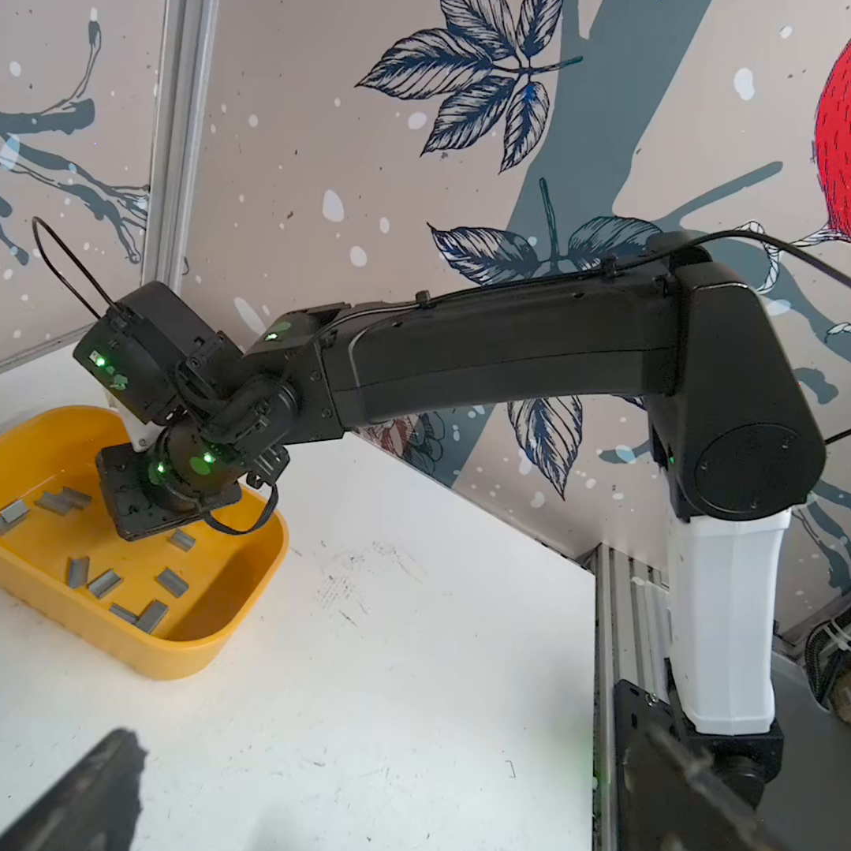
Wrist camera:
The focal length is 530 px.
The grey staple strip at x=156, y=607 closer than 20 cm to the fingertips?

no

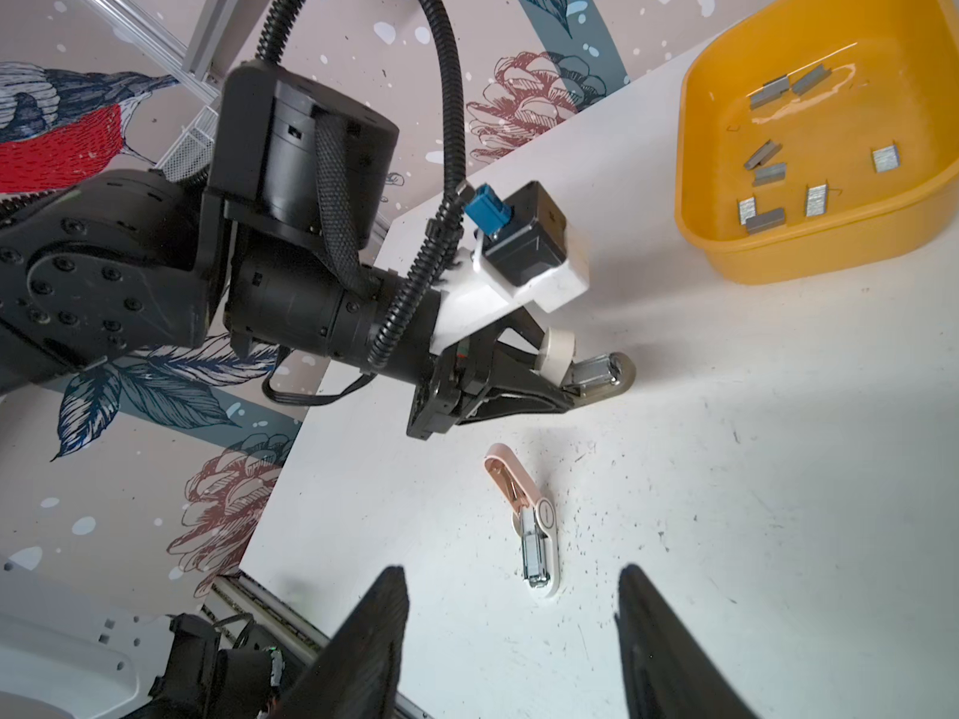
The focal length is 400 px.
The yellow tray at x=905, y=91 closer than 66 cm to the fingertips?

yes

